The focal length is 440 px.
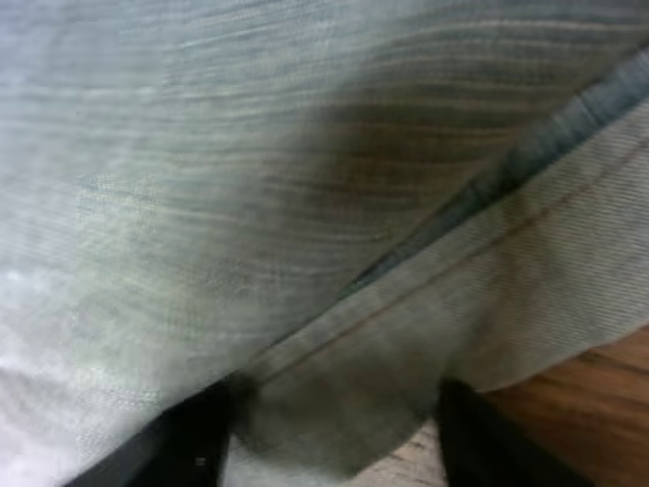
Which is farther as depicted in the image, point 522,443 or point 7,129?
point 7,129

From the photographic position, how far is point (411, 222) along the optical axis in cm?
9.3

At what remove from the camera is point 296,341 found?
0.344 ft

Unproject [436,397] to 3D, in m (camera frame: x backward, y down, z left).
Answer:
(-0.096, 0.034, -0.025)

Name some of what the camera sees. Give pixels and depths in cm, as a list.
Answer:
- cuff [579,215]: 8.3 cm

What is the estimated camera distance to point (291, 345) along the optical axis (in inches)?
4.15

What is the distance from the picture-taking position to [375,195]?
0.310ft

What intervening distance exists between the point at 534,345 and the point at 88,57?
0.126m

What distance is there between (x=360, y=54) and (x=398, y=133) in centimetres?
1.8

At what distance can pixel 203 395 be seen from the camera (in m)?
0.082

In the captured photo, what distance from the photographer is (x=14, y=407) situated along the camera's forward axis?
13.8 centimetres

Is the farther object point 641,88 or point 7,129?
point 7,129

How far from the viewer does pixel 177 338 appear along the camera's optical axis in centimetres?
11.6

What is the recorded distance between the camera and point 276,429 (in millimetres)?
109

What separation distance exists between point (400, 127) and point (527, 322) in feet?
0.157

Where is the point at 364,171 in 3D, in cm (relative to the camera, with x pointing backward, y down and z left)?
(-9.5, -1.6, -0.9)

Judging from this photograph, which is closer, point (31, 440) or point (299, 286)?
point (299, 286)

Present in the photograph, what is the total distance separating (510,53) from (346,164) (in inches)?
1.52
